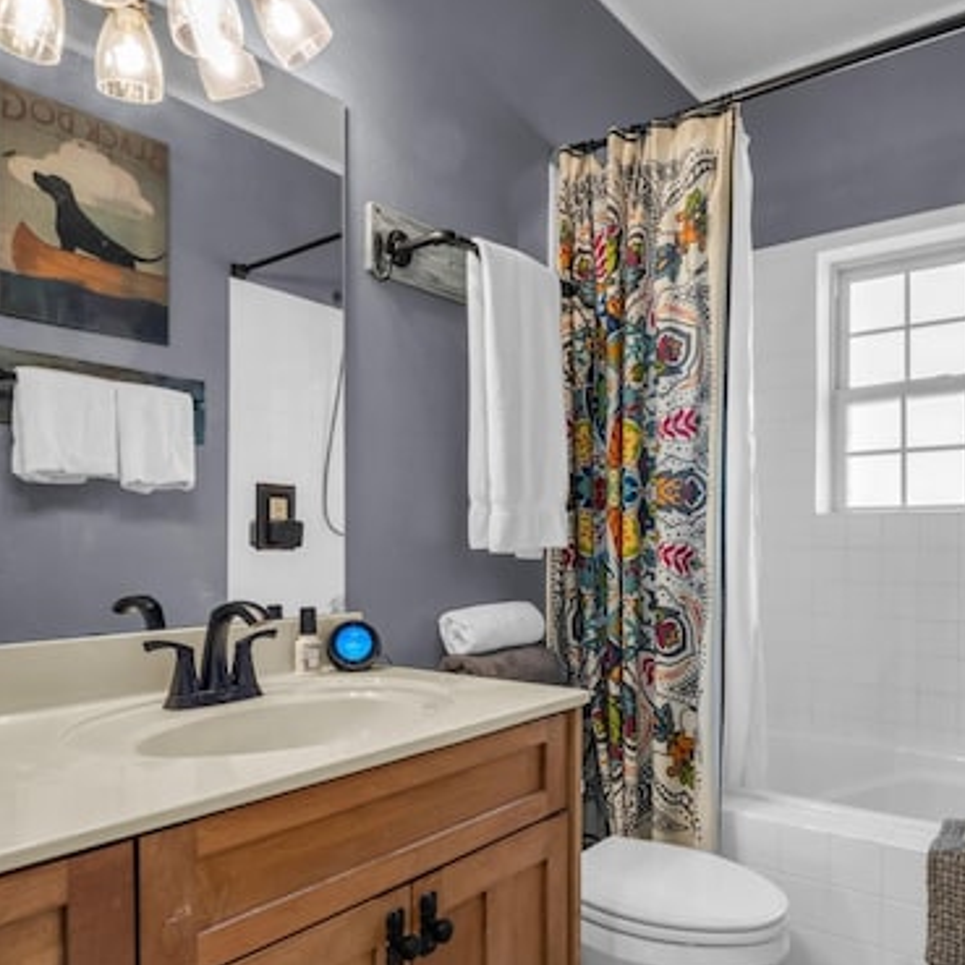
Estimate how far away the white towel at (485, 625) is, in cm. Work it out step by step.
Edge pixels: (439, 638), (545, 617)
Physical size: about 24.5 cm
Size in pixels = sqrt((545 - 439)^2 + (638 - 617)^2) = 108 px
Focal length: about 840 px
Distance = focal length * physical size / size in pixels = 840 * 24.5 / 108 = 190.6 cm
